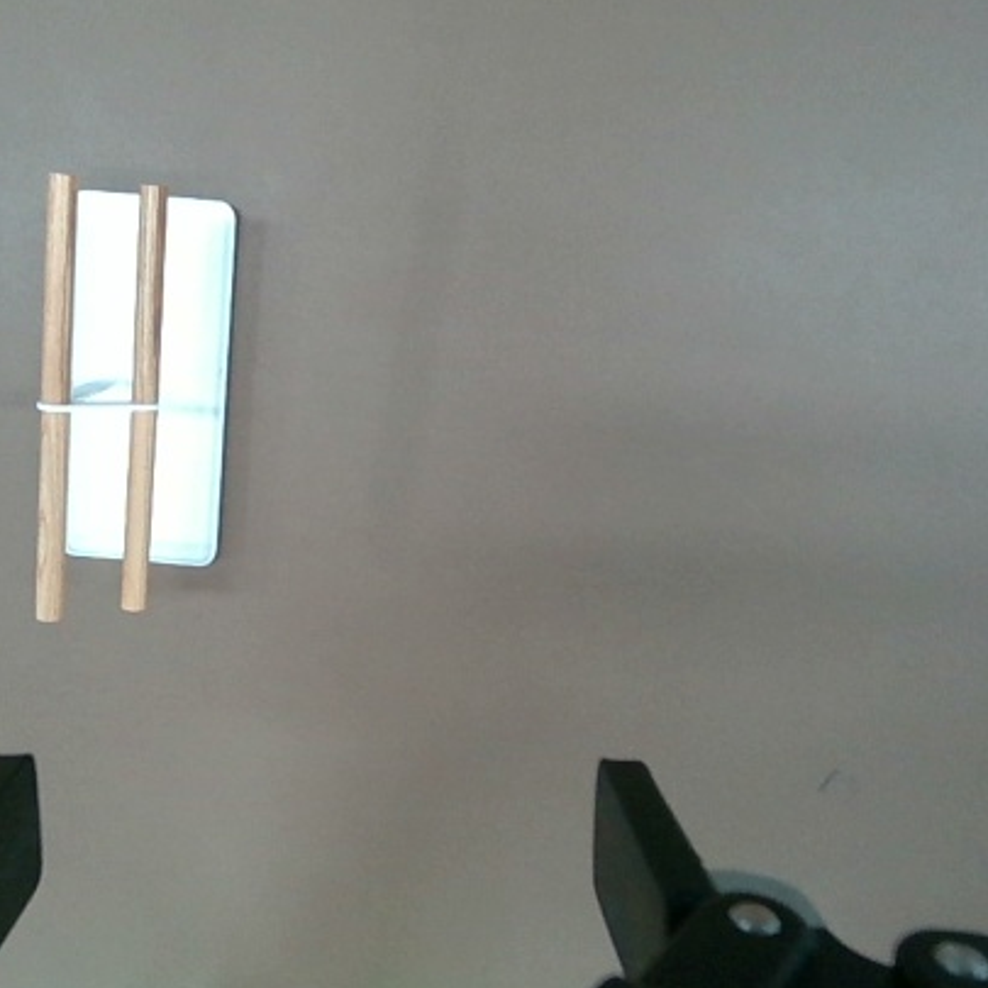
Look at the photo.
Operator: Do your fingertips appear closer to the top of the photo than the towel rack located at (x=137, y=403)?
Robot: No.
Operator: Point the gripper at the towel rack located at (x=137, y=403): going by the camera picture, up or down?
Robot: Up.
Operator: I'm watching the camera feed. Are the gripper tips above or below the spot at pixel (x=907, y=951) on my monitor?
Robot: Above.
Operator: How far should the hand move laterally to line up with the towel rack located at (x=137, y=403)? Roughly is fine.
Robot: Left 124 millimetres.
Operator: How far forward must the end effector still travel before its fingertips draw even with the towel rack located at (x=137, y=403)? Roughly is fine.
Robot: Approximately 372 millimetres.
